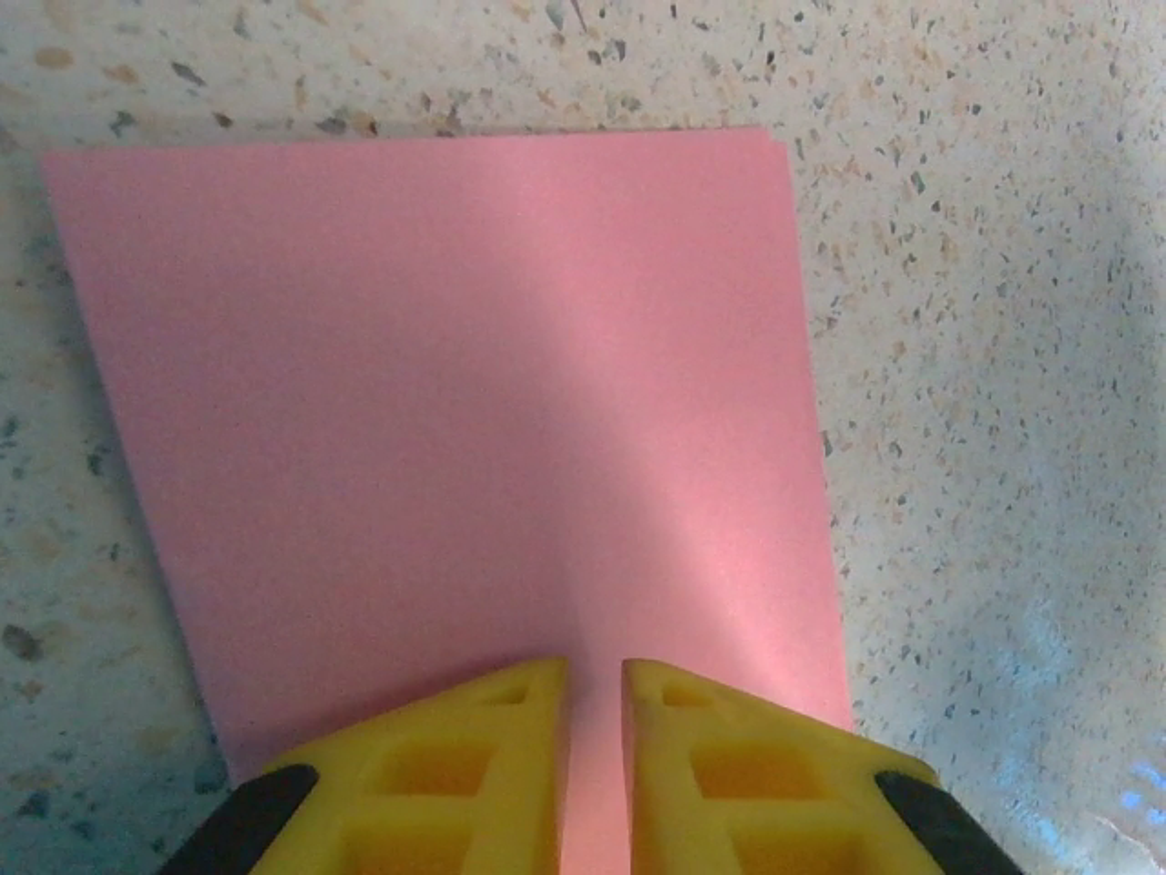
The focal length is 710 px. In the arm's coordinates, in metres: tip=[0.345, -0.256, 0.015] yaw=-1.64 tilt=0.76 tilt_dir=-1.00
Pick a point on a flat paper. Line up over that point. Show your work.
Flat paper: at (456, 401)
Spot straight below the gripper: (578, 689)
Offset right in the image ≈ -0.018 m
Offset up in the image ≈ 0.039 m
Image right, in the arm's axes = (cos(yaw), sin(yaw)) = (cos(-1.64), sin(-1.64)) = (-0.069, -0.998)
Image up, in the arm's axes = (-sin(yaw), cos(yaw)) = (0.998, -0.069)
Move = offset right · image right + offset up · image up = -0.018 · (-0.069, -0.998) + 0.039 · (0.998, -0.069) = (0.040, 0.015) m
Target = tip + move = (0.345, -0.256) + (0.040, 0.015) = (0.385, -0.241) m
Distance to move = √(0.040² + 0.015²) = 0.043 m
Lined up to begin with (within 0.02 m)? 0.043 ≥ 0.02, so no
